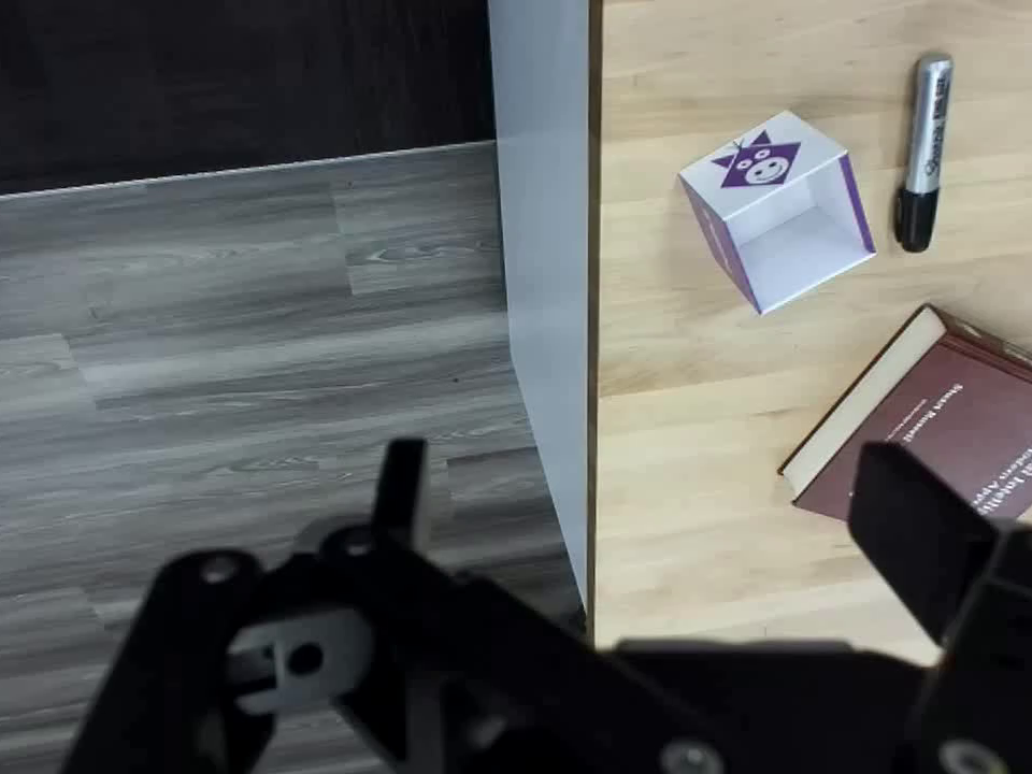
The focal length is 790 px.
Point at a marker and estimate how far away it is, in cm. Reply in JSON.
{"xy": [928, 139], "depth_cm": 53.2}
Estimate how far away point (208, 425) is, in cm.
170.1
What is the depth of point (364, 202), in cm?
144.8
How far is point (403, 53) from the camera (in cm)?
129.6
